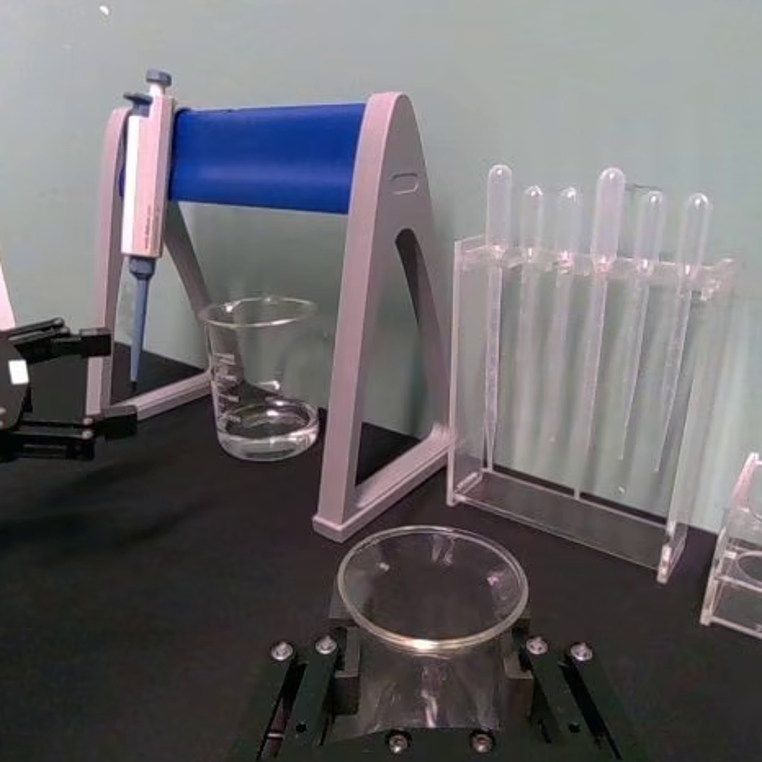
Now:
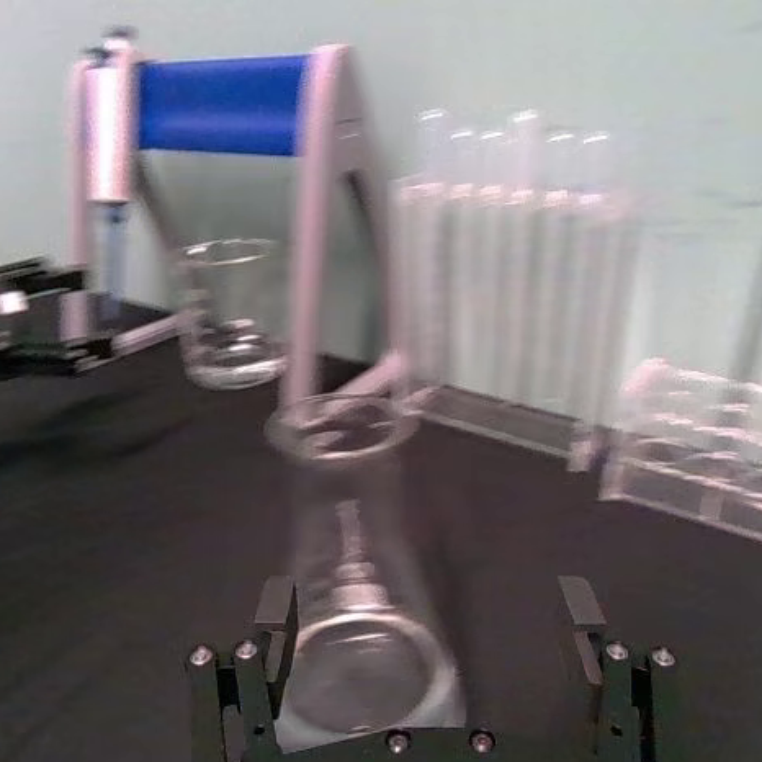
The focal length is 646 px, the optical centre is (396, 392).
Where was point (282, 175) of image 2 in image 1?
[326, 229]
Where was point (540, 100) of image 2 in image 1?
[620, 158]
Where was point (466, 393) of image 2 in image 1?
[523, 477]
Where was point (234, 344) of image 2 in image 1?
[267, 409]
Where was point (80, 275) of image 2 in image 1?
[99, 340]
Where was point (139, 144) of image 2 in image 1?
[175, 196]
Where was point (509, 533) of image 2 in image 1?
hidden
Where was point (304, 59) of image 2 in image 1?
[356, 109]
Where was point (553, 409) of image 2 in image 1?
[625, 502]
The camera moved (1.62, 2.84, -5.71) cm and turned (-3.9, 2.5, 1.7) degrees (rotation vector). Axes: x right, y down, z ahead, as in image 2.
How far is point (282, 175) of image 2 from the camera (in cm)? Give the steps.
Same point in image 1: (326, 229)
Lens distortion: small
Without the rotation = (326, 229) rotated by (3.9, -2.5, -1.7) degrees = (290, 183)
Shift in x = 290 − 282 = 8 px, too small to triangulate
Estimated depth ≈ 61.4 cm
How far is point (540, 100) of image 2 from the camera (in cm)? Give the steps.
Same point in image 1: (620, 158)
Lens distortion: small
Without the rotation = (620, 158) rotated by (3.9, -2.5, -1.7) degrees = (587, 104)
Shift in x = 587 − 540 = 47 px
Pixels from centre = 587 − 396 = 191 px
Depth = (focal length × move right − pixels from centre × move ahead) / shift = (646 × 1.62 − 191 × (-5.71)) / 47 = (1046.52 − (-1090.61)) / 47 = 2137.13 / 47 = 45.5 cm
